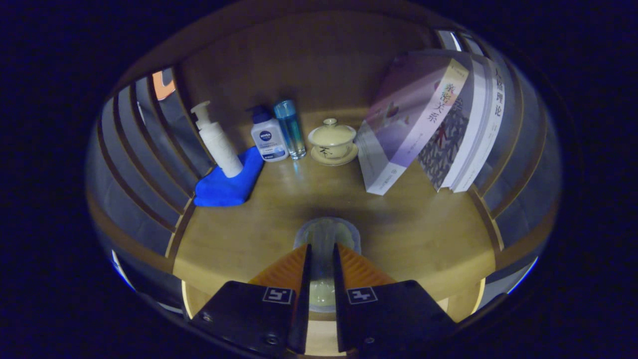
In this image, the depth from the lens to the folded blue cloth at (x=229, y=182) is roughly 250 mm.
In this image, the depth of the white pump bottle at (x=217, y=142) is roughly 230 mm.
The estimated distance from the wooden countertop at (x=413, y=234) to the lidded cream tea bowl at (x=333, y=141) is 191 mm.
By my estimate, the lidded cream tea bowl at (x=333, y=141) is 243 mm from the camera.
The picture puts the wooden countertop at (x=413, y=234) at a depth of 162 mm.
